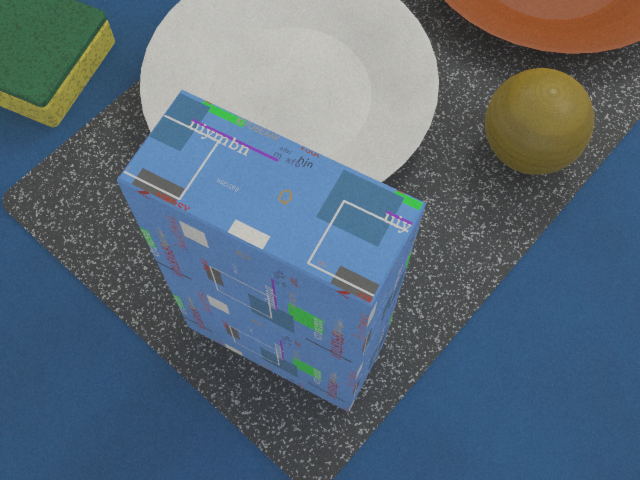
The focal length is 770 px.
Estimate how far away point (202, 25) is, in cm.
46.1
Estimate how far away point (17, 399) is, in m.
0.386
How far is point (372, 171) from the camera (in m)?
0.417
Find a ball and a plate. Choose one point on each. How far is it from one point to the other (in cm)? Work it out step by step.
Ball: pixel (539, 121), depth ≈ 39.1 cm
Plate: pixel (303, 73), depth ≈ 45.9 cm
Offset in the image plane ≈ 12.7 cm
Depth offset = 45.9 − 39.1 = 6.8 cm
Total distance = √(offset in the image plane² + depth offset²) = √(12.7² + 6.8²) = 14.4 cm
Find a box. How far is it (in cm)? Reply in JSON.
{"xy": [272, 244], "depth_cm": 24.2}
